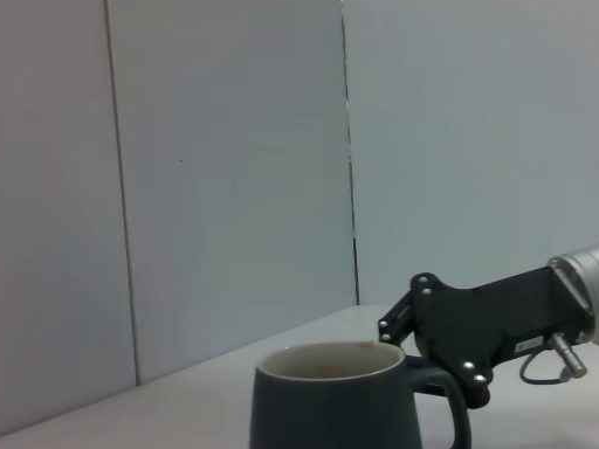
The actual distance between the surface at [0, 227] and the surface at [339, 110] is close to 493 mm.
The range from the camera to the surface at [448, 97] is 867 mm.
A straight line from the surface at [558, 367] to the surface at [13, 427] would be 457 mm long.
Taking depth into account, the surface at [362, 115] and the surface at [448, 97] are 121 mm apart.
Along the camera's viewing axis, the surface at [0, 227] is 552 mm out.
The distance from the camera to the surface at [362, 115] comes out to 937 mm.
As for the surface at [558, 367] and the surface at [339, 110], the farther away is the surface at [339, 110].
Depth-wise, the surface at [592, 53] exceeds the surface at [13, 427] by 209 mm.
